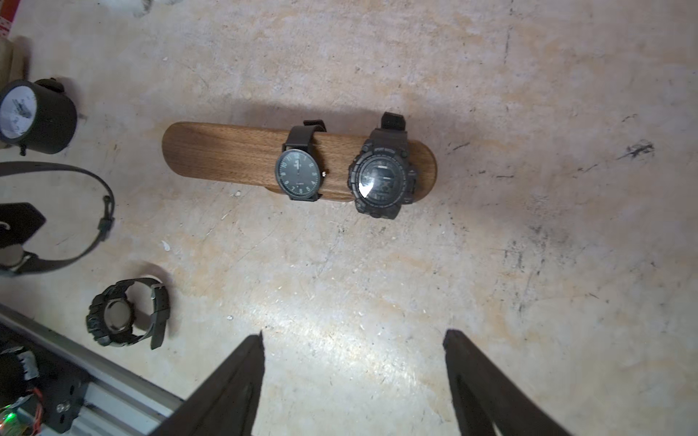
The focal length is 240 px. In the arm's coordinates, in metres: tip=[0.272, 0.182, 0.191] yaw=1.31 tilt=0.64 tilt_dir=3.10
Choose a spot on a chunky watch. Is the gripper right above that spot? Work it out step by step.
Chunky watch: pixel (381, 182)
Going straight down, the gripper lands at: (378, 290)
Offset right in the picture ≈ 0.009 m
Offset up in the picture ≈ 0.086 m
Picture right, in the arm's axes = (cos(yaw), sin(yaw)) = (cos(1.31), sin(1.31)) = (0.258, 0.966)
Picture up, in the arm's axes = (-sin(yaw), cos(yaw)) = (-0.966, 0.258)
Move = offset right * picture right + offset up * picture up = 0.009 * (0.258, 0.966) + 0.086 * (-0.966, 0.258) = (-0.081, 0.031) m
Goal = tip + move = (0.272, 0.182) + (-0.081, 0.031) = (0.191, 0.213) m
Distance to move = sqrt((-0.081)^2 + 0.031^2) = 0.087 m
Lined up (within 0.02 m)? 0.087 >= 0.02, so no
